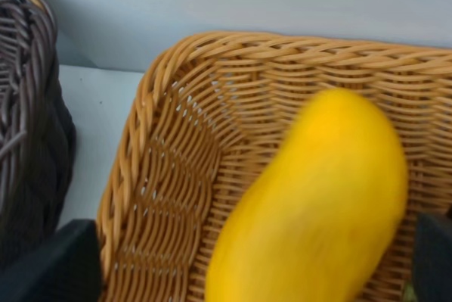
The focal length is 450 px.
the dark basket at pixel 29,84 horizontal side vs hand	left
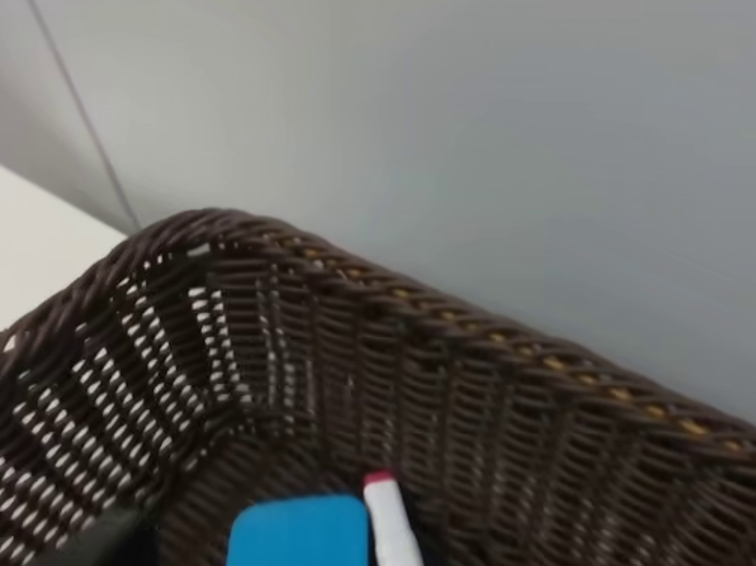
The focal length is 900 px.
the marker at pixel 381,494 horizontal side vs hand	left
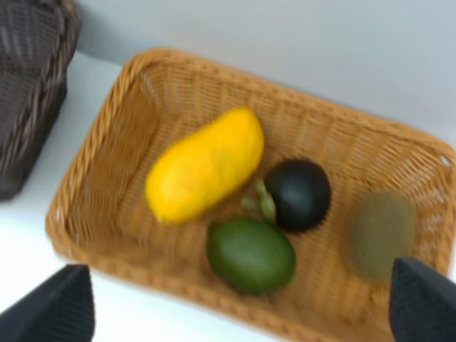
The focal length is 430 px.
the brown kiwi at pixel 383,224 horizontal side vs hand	right
